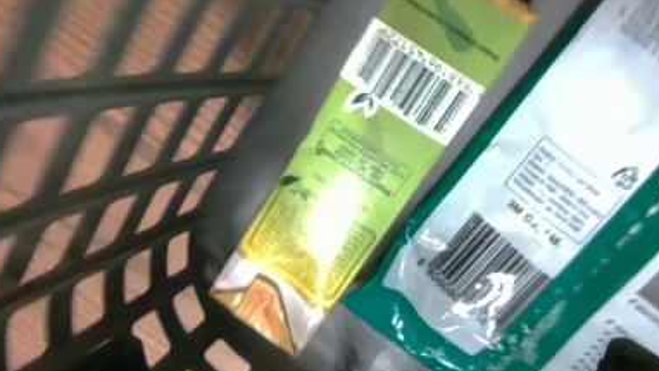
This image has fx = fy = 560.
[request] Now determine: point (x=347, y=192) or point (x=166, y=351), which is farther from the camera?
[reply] point (x=166, y=351)
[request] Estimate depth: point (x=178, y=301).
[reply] 23.4 cm
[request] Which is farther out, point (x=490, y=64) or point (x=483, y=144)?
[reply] point (x=483, y=144)
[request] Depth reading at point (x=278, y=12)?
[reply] 18.0 cm
